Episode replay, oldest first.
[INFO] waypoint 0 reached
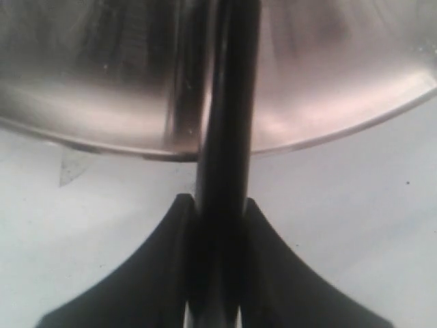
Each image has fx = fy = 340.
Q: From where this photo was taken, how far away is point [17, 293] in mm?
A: ~134mm
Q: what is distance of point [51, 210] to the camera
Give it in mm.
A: ~121mm
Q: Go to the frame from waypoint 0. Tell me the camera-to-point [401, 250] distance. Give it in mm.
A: ~171mm
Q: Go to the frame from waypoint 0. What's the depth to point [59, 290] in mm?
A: ~138mm
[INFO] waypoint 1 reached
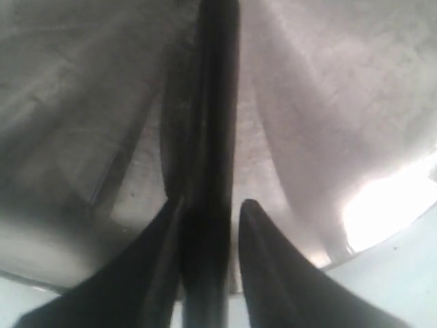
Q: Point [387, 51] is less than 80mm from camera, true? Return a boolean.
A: false
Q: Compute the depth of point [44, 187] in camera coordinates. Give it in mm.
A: ~116mm
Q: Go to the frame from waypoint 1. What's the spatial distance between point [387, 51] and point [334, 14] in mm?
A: ~26mm
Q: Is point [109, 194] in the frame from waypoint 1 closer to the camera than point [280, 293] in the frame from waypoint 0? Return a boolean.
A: false
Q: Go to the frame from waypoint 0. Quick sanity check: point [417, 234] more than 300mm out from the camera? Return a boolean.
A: false
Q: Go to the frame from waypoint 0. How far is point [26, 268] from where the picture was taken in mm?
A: ~130mm
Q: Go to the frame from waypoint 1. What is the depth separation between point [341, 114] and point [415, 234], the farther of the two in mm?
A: ~31mm
